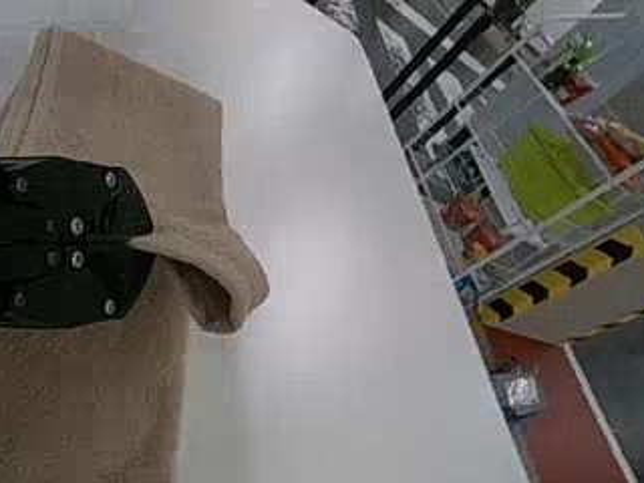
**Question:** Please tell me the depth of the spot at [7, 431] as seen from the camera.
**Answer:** ~218 mm.

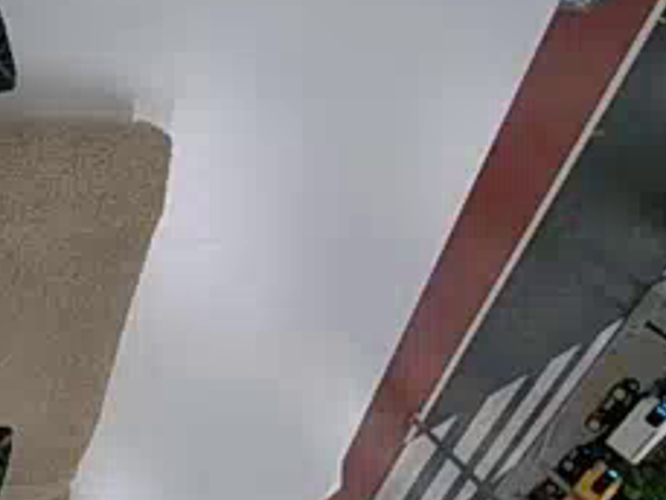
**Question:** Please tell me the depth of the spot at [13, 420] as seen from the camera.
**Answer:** ~317 mm.

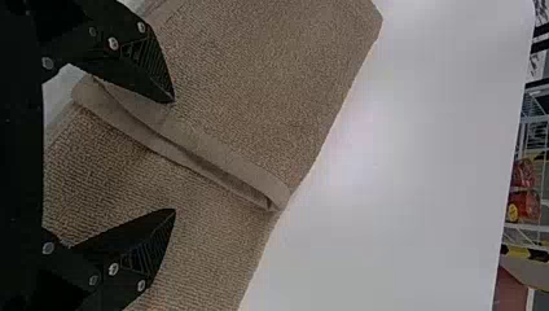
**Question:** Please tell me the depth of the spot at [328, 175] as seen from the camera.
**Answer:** ~263 mm.

